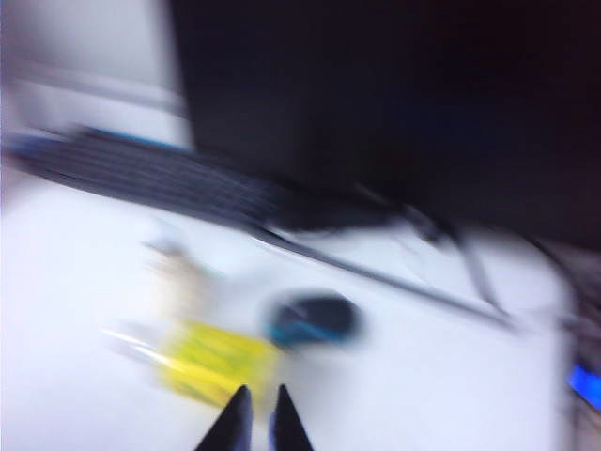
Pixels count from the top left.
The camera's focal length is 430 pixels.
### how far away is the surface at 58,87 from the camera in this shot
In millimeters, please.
780 millimeters

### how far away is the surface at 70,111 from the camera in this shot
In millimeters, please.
803 millimeters

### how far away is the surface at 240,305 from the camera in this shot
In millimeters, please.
471 millimeters

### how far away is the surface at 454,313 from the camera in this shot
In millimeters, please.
451 millimeters

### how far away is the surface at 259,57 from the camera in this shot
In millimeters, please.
432 millimeters

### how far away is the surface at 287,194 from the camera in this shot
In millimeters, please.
583 millimeters

